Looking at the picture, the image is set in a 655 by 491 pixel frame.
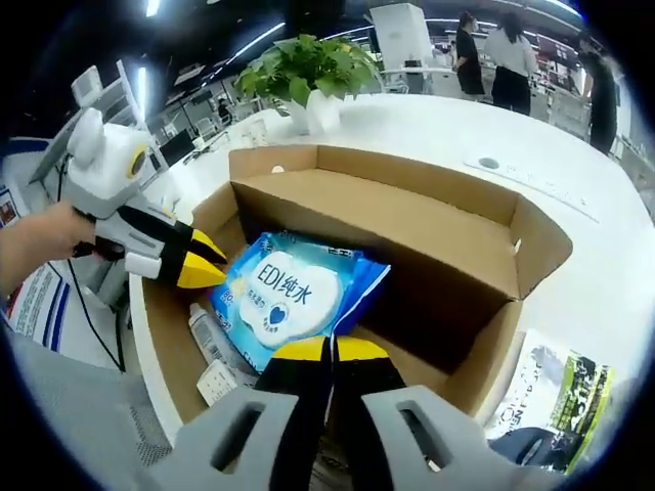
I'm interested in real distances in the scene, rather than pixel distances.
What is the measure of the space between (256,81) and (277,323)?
57.4 cm

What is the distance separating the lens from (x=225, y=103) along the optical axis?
464.2 cm

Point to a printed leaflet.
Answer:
(558,394)

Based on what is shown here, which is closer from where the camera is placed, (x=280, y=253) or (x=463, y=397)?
(x=463, y=397)

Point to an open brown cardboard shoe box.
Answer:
(409, 219)

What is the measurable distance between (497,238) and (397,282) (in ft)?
0.31

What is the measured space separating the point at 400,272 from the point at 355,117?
0.64 metres

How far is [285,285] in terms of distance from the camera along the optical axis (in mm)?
155

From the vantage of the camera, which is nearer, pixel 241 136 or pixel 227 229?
pixel 227 229

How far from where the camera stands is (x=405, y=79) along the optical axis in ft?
6.92

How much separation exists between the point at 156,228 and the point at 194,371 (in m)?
0.13

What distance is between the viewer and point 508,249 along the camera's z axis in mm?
115

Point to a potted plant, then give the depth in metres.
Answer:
(307, 67), 0.386 metres

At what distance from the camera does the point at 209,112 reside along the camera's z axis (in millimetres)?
4514

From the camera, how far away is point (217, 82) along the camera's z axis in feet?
13.73

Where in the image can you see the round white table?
(573,256)

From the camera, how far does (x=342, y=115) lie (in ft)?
2.17

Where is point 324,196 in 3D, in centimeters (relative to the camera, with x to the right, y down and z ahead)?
(-0.3, -3.9, 18.3)

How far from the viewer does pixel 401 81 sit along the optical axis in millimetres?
2137

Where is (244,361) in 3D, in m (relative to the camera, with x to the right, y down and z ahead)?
(-0.070, 0.100, 0.150)

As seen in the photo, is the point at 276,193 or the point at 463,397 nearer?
the point at 463,397
